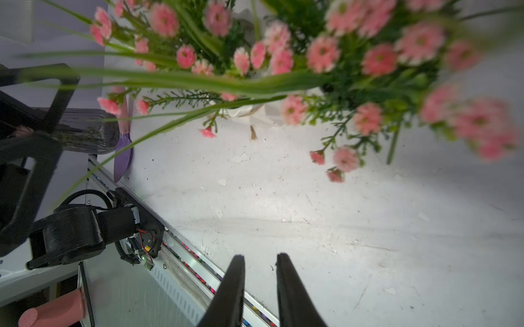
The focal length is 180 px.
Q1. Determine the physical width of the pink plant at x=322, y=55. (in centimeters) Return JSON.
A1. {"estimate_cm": 1.1}

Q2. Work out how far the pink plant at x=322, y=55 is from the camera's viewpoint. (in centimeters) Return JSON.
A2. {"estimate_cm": 6.0}

